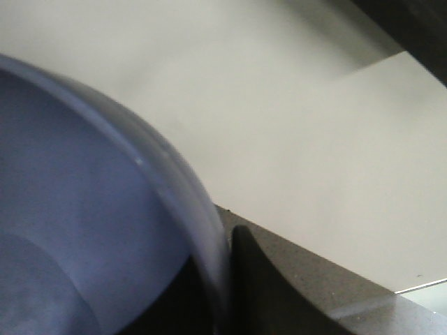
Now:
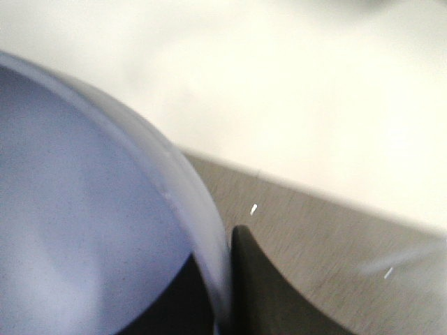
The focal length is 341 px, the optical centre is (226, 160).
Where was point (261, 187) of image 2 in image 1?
[232, 220]
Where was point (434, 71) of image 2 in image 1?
[401, 130]
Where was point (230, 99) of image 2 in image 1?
[213, 133]
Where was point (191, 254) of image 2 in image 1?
on the gripper
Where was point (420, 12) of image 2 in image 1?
[395, 77]
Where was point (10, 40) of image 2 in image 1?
[0, 50]
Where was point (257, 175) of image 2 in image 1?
[229, 208]
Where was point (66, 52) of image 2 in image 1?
[56, 69]
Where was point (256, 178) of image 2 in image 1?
[228, 210]
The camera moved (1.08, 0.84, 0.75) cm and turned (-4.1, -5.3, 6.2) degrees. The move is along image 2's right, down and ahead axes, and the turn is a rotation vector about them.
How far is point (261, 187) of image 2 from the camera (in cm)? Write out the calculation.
In image 1: (232, 220)
Lens distortion: small
Corrected for the turn = (232, 220) rotated by (4.1, 5.3, -6.2) degrees = (269, 193)
Disparity in x = 269 - 261 = 8 px, too small to triangulate
Estimated depth ≈ 47.6 cm
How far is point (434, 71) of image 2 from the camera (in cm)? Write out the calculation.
In image 1: (401, 130)
Lens distortion: small
Corrected for the turn = (401, 130) rotated by (4.1, 5.3, -6.2) degrees = (439, 81)
Disparity in y = 81 - 71 = 10 px
Pixels from centre = 81 - 160 = -79 px
Depth = (focal length · move down - pixels from centre · move ahead) / disparity = (341 · 0.84 - (-79) · 0.75) / 10 = (286.44 - (-59.25)) / 10 = 345.69 / 10 = 34.6 cm
